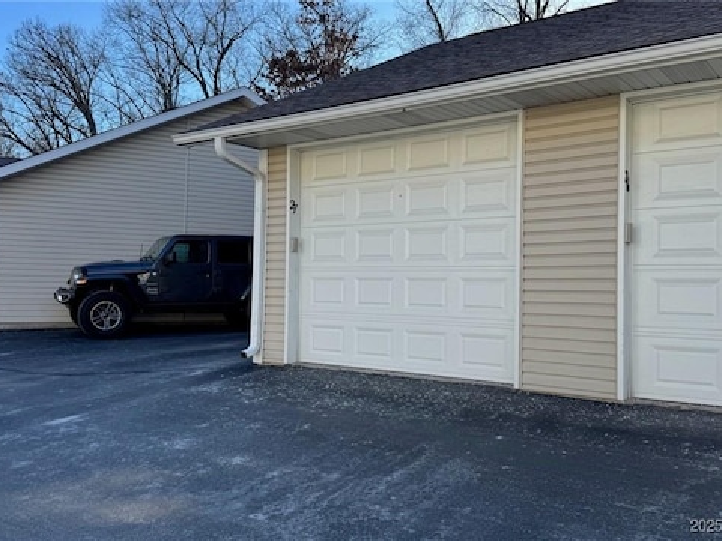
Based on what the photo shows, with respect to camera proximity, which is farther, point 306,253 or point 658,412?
point 306,253

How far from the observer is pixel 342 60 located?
854 inches

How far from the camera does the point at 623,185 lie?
15.6ft

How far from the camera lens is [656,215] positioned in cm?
470

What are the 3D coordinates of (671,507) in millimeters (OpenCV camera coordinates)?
(1537, 1172, 2892)

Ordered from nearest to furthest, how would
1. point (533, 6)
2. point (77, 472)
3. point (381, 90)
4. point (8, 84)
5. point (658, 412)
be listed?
point (77, 472) < point (658, 412) < point (381, 90) < point (533, 6) < point (8, 84)

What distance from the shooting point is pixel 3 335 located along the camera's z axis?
1076cm

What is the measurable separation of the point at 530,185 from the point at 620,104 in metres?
0.98

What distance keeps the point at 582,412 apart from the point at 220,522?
291cm

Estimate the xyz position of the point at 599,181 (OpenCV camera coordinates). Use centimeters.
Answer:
(198, -74, 489)

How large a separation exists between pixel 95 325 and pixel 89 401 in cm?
482

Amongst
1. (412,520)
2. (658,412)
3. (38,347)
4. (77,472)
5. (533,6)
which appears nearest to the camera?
(412,520)

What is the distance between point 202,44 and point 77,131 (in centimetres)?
676

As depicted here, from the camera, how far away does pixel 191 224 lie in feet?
42.8

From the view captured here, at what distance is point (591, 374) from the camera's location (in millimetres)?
4901

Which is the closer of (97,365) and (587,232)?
(587,232)

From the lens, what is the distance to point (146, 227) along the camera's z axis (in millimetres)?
12588

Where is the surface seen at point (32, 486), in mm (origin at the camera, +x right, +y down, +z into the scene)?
(-1895, 1248, 3559)

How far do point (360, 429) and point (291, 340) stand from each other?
266cm

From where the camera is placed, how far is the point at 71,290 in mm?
10101

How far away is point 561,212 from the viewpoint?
5098 millimetres

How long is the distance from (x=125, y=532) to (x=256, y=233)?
179 inches
